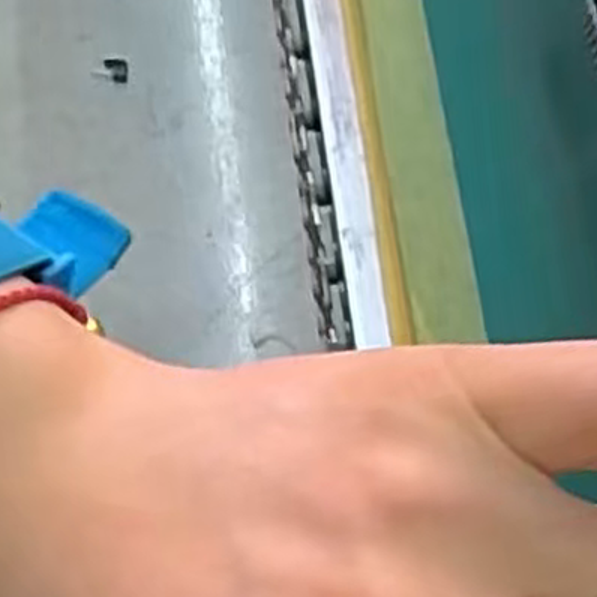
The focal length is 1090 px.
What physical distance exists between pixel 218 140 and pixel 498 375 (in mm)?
242

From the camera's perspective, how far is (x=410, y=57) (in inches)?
9.34

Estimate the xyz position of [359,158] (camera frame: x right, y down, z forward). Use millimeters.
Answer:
(13, -30, 238)

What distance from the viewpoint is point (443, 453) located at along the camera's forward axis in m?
0.14

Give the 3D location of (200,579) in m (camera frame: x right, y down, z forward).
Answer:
(-0.013, 0.036, 0.138)

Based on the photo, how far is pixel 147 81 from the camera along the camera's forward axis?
14.97 inches

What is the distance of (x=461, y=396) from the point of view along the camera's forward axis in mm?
141

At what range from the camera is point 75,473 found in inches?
6.25

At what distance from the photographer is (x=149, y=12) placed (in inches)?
15.43

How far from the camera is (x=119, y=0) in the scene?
1.304 feet

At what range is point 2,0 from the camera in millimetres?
402

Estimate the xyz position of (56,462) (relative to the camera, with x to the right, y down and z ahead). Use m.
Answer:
(-0.036, 0.024, 0.161)

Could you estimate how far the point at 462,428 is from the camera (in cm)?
13.8
